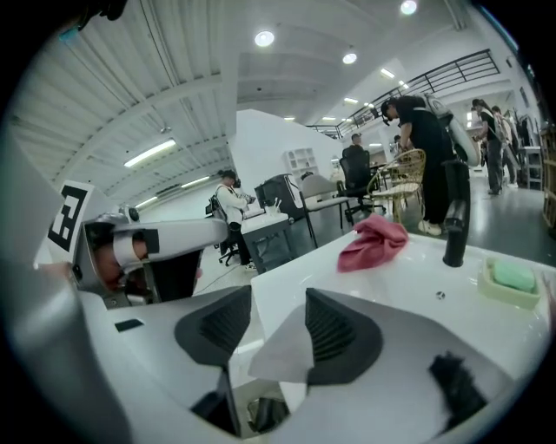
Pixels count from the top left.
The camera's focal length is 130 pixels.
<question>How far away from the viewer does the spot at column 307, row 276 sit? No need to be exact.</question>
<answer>about 28 centimetres</answer>
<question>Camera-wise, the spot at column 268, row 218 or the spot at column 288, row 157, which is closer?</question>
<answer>the spot at column 268, row 218</answer>
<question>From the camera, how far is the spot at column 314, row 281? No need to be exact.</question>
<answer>about 26 centimetres</answer>
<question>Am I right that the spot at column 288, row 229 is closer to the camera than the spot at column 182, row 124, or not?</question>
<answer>yes</answer>
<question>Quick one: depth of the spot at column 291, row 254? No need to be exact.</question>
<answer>about 112 centimetres</answer>
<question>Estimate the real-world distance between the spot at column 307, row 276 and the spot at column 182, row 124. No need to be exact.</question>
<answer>about 310 centimetres</answer>
